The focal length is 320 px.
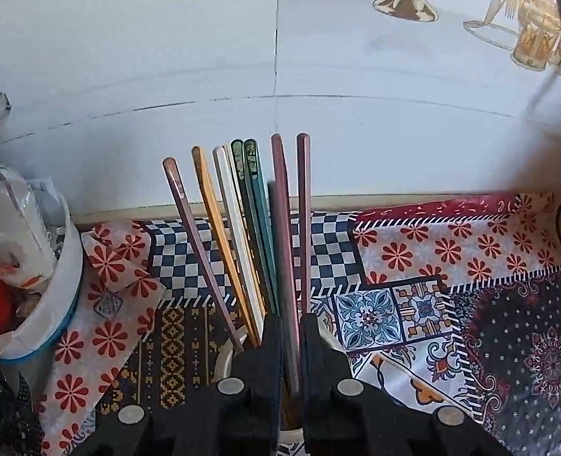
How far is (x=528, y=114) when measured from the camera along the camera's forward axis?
0.868 feet

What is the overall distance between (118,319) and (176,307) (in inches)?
2.67

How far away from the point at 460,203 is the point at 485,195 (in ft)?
0.152

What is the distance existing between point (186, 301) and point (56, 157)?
0.210 metres

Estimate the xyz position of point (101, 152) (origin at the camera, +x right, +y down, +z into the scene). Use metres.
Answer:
(-0.177, -0.076, 0.279)

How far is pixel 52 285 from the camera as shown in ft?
0.740

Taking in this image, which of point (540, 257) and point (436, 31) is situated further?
point (540, 257)

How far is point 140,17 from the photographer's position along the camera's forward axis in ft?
0.605

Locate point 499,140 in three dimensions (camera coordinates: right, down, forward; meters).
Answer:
(0.247, -0.103, 0.298)

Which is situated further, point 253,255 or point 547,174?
point 547,174

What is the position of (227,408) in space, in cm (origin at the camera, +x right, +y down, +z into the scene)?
(-1.4, 4.5, 7.1)

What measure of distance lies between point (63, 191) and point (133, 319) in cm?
16.8

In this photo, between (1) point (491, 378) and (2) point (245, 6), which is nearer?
(2) point (245, 6)

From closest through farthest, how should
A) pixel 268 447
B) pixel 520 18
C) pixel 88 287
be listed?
pixel 268 447 → pixel 520 18 → pixel 88 287

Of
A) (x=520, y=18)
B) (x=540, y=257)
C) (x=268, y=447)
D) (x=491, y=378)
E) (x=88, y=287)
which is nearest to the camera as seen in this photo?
(x=268, y=447)

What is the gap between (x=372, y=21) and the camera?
0.665 feet

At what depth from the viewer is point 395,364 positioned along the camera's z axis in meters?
0.288

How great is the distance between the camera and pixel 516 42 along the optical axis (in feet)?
0.656

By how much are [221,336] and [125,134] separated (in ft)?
0.709

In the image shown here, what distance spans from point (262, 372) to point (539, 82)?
0.365 m

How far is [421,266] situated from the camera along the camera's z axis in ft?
1.169

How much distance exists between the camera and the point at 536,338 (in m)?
0.292

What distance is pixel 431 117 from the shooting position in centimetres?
27.8
